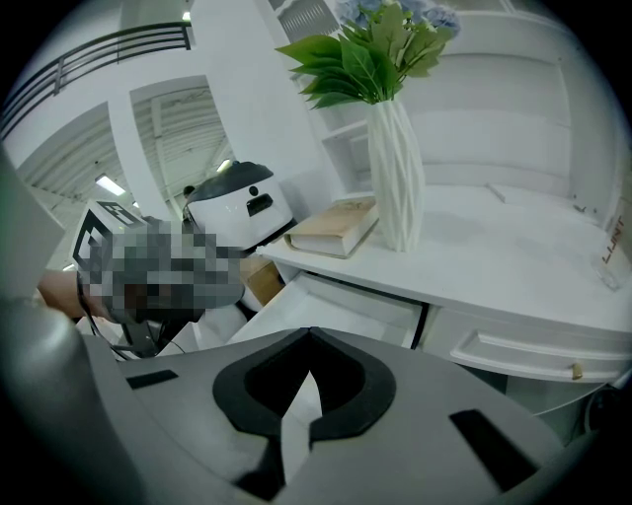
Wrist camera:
[INFO] proximity winner the point at (235, 327) vs the point at (197, 206): the point at (197, 206)
[INFO] distance camera to the point at (329, 136): 435 millimetres
[INFO] the point at (414, 259) z-depth: 196 millimetres
[INFO] farther from camera (the point at (343, 145) vs the point at (436, 317)): the point at (343, 145)
[INFO] measured depth of the point at (333, 152): 510 millimetres
[INFO] real distance the point at (343, 145) to the point at (197, 206): 752 millimetres
